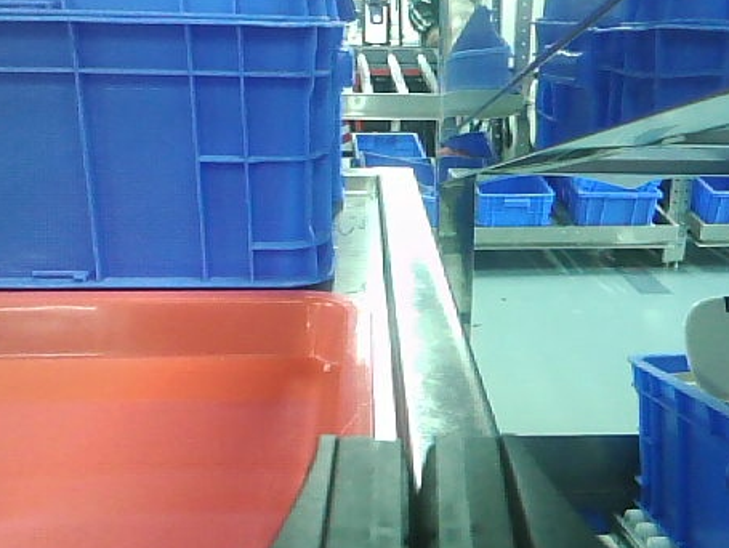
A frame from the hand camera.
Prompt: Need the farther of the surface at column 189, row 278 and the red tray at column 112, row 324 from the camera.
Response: the surface at column 189, row 278

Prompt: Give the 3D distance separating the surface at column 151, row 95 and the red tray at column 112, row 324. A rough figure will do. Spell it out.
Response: fourteen centimetres

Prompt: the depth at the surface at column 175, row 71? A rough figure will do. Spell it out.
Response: forty-six centimetres

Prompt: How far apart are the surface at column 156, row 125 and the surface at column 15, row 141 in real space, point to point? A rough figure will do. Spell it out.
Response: eight centimetres

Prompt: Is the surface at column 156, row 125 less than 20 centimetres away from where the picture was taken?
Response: no

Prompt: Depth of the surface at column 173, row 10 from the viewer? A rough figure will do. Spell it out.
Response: forty-six centimetres

